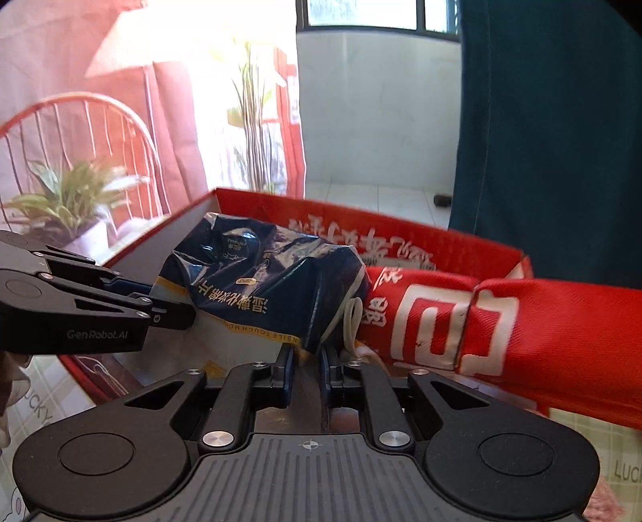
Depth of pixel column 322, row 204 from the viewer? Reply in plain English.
Roughly 25.8 centimetres.
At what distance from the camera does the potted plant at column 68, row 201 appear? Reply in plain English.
About 36.8 centimetres from the camera.
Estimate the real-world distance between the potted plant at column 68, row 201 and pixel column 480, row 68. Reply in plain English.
approx 58.6 centimetres
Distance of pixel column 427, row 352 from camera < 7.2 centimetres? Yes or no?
No
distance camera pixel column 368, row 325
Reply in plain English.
Pixel column 368, row 325 sits about 16.8 centimetres away.
